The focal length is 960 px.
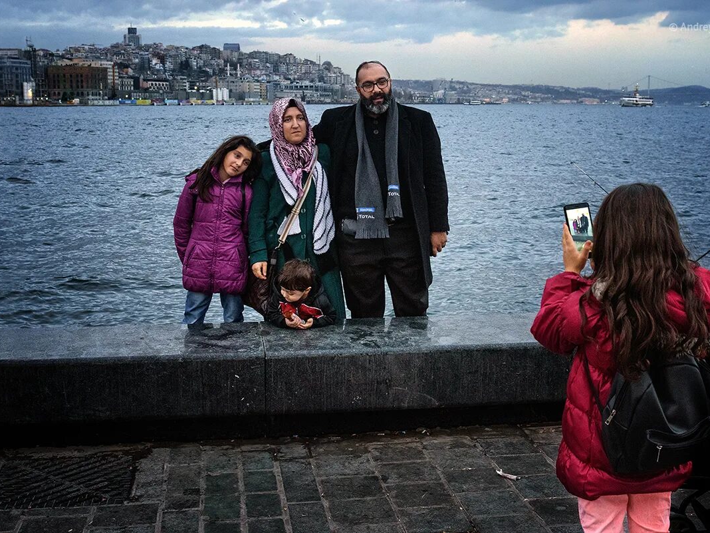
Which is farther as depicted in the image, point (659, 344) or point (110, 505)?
point (110, 505)

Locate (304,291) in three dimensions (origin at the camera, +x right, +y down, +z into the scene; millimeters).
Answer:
(-272, 133, 5185)

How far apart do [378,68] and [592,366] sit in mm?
2927

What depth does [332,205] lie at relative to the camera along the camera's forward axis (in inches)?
221

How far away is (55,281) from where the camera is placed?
22.1m

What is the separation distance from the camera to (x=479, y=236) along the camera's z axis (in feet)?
93.6

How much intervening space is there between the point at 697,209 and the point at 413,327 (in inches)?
1347

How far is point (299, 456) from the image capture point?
4712mm

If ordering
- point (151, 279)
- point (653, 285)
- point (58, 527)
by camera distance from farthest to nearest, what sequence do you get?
point (151, 279) > point (58, 527) > point (653, 285)

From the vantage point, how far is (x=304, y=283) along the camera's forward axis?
16.9ft

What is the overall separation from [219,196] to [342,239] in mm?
760

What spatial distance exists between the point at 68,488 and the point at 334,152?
7.89 feet

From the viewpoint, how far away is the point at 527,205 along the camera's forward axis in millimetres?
36773

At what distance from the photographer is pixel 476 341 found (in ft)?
16.6

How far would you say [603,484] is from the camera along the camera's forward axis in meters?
3.02

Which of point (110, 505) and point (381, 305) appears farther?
point (381, 305)

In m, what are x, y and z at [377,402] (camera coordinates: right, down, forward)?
(0.11, 0.70, 4.91)

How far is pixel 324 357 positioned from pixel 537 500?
126 cm

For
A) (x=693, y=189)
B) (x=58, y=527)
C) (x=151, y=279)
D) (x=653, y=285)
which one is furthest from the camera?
(x=693, y=189)

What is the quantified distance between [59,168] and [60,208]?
19137mm

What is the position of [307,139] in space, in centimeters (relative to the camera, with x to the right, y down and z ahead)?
(-27, -73, 548)

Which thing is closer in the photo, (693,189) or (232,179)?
(232,179)

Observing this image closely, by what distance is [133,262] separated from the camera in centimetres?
2420
